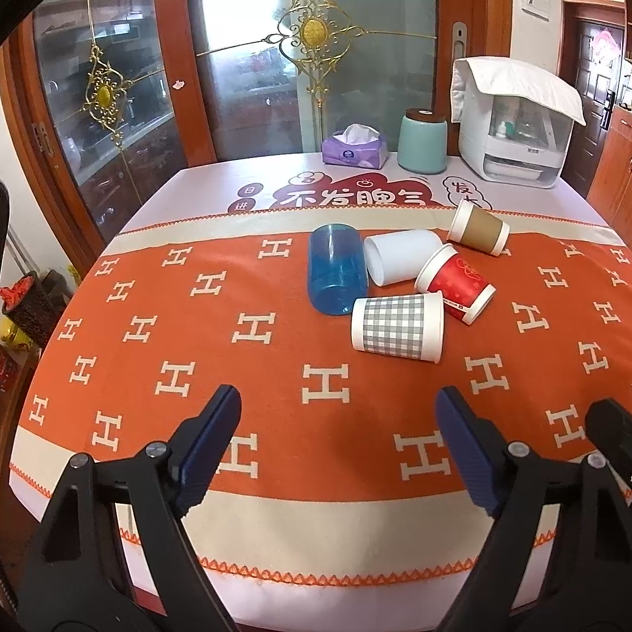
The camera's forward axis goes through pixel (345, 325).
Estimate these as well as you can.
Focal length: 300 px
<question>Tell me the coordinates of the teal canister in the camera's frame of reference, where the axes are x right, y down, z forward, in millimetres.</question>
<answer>(179, -372, 538)</answer>
